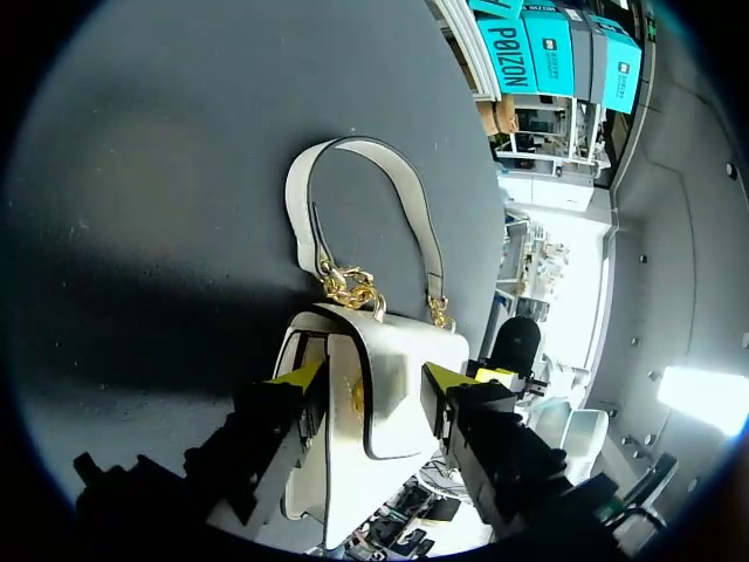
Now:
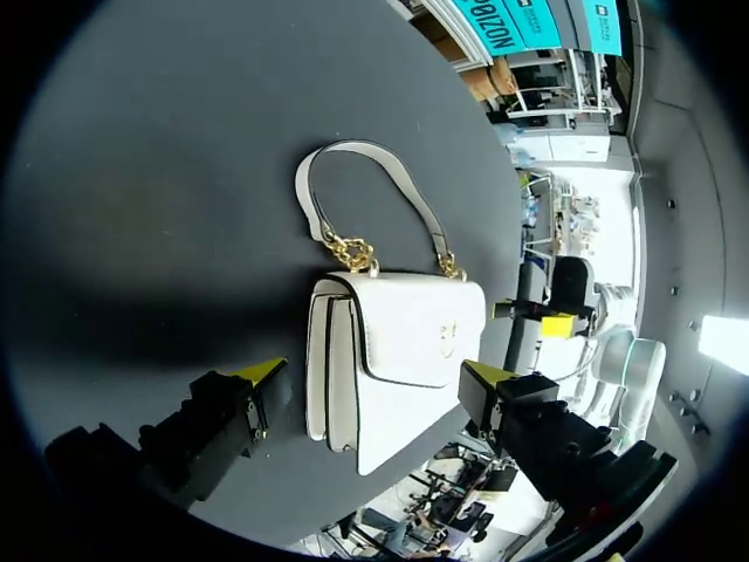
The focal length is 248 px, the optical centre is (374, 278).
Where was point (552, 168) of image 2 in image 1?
[530, 211]
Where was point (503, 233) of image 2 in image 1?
[484, 274]
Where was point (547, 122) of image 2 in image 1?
[533, 166]
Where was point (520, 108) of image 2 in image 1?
[510, 148]
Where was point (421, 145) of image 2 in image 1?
[433, 169]
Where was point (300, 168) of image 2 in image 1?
[295, 165]
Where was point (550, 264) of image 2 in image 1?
[512, 303]
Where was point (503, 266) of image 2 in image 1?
[479, 307]
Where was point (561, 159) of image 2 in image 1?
[540, 204]
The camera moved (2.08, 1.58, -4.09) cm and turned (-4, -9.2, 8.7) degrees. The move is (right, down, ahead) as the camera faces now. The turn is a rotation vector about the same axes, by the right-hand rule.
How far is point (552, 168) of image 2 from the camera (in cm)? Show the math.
Match in image 1: (530, 211)
Lens distortion: too large to triangulate
Estimated depth ≈ 361.4 cm
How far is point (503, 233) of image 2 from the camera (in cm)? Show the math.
Match in image 1: (484, 274)
Lens distortion: too large to triangulate
Estimated depth ≈ 49.8 cm
